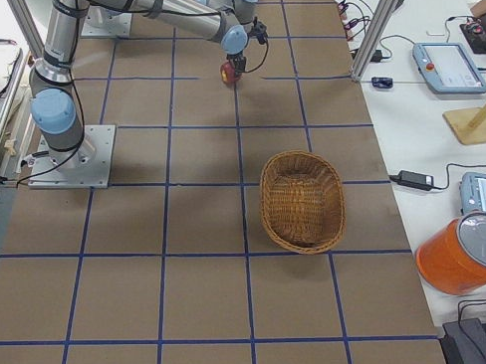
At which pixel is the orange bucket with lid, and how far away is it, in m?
(475, 252), 0.918 m
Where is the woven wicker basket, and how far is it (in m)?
(303, 202), 1.124 m
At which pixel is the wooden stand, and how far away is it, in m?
(475, 125), 1.366 m
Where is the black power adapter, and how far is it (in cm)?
(403, 177), 126.4 cm
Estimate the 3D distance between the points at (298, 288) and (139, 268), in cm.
44.5
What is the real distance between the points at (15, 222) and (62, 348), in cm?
41.7
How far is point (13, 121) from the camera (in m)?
2.342
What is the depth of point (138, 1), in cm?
83.8
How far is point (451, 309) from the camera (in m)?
1.053
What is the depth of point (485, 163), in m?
1.304
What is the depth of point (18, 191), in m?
1.174
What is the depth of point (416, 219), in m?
1.201
